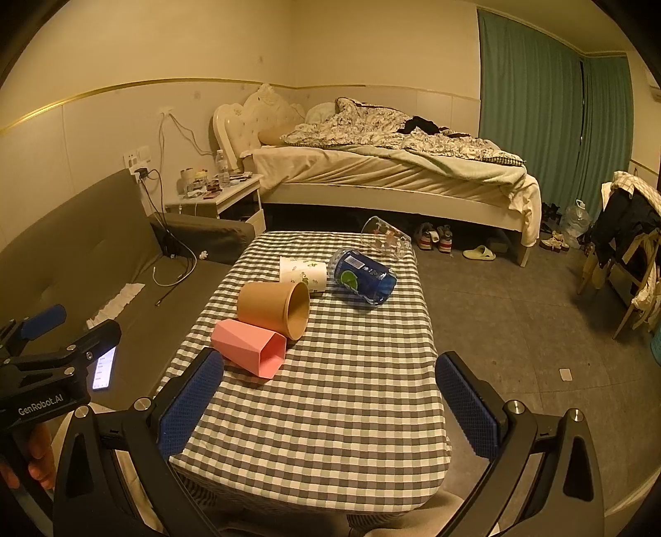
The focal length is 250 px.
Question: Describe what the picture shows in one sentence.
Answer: Several cups lie on their sides on a table with a checkered cloth, between the black arms of a gripper, in a room with a sofa, a bed and green curtains.

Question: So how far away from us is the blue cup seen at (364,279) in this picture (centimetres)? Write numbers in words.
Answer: forty-one centimetres

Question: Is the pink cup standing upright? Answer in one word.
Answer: No

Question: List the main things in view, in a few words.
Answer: Cups, checkered table, sofa, bed, nightstand, curtains, shoes, chair, gripper

